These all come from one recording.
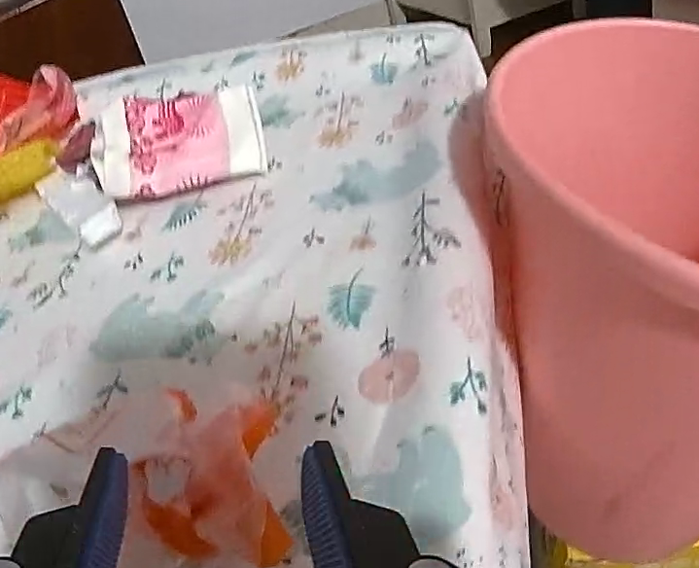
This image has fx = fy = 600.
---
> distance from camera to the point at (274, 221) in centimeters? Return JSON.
{"estimate_cm": 27.1}
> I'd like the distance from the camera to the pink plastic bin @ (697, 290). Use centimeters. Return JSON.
{"estimate_cm": 15.0}
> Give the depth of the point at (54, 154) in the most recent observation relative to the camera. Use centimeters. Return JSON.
{"estimate_cm": 31.4}
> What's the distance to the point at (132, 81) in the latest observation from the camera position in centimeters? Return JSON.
{"estimate_cm": 40.3}
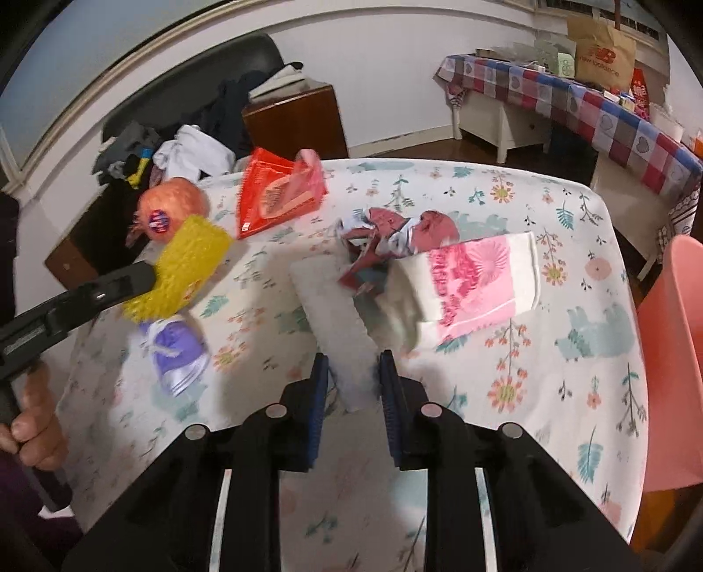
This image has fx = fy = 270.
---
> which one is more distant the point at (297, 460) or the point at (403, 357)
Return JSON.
{"estimate": "point at (403, 357)"}
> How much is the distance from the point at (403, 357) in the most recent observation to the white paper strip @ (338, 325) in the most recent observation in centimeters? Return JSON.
{"estimate_cm": 4.1}
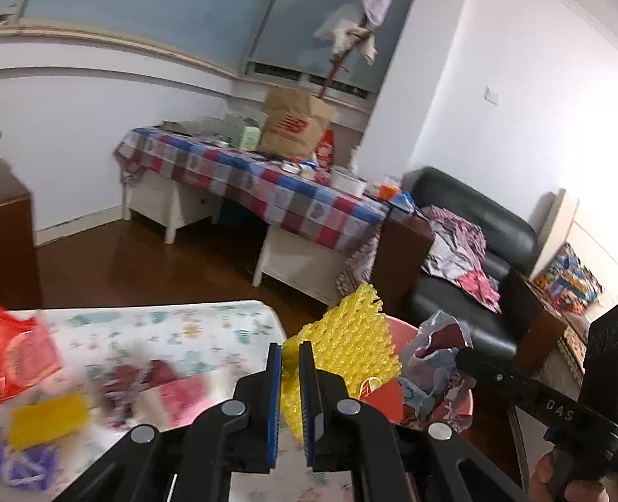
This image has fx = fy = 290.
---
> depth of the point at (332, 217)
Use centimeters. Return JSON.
{"estimate_cm": 106.5}
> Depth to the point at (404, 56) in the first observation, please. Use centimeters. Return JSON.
{"estimate_cm": 35.5}
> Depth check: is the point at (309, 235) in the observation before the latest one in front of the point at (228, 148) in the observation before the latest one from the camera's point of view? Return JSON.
{"estimate": true}
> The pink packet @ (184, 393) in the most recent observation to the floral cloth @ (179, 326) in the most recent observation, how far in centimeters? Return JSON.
{"estimate_cm": 10.9}
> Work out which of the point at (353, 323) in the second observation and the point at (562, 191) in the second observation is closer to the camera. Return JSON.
{"estimate": "point at (353, 323) in the second observation"}
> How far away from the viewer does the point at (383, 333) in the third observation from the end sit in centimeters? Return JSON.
{"estimate_cm": 20.8}
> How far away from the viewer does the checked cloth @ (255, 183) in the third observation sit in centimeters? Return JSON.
{"estimate_cm": 110.2}
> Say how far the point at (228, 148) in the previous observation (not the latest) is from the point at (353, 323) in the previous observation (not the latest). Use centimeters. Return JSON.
{"estimate_cm": 63.1}
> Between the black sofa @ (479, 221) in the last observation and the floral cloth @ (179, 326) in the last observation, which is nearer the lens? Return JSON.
{"estimate": "floral cloth"}
